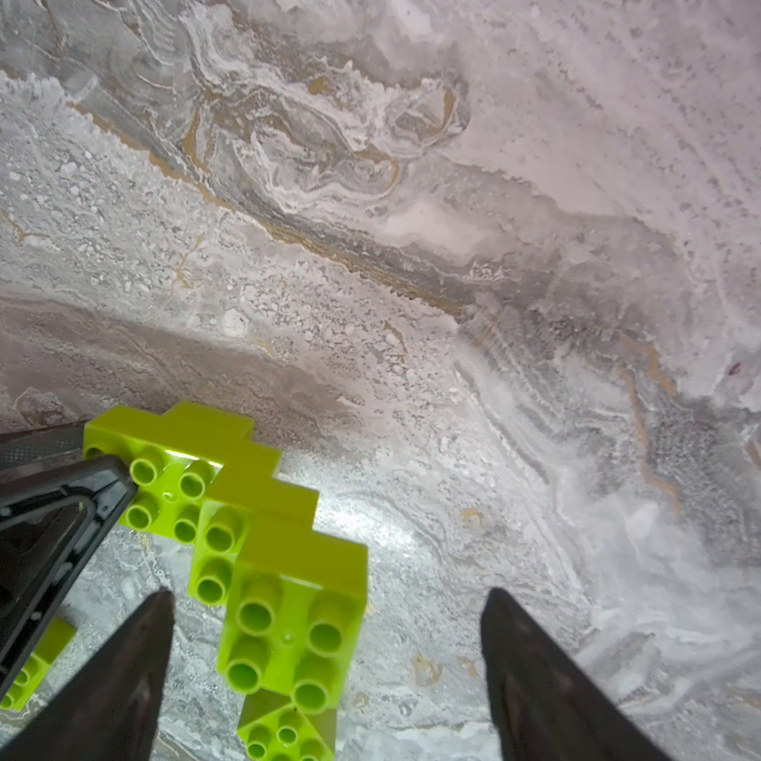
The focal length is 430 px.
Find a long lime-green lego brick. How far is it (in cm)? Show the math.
Pixel: (279, 733)
Opposite edges: (238, 725), (335, 725)
Size in the image = 335 - 238 = 97 px
Actual size: about 4.3 cm
Depth = focal length * actual size / size in the image = 430 * 4.3 / 97 = 19.1 cm
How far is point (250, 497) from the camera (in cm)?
12.3
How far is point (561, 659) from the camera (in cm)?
7.4
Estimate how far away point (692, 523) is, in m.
0.169
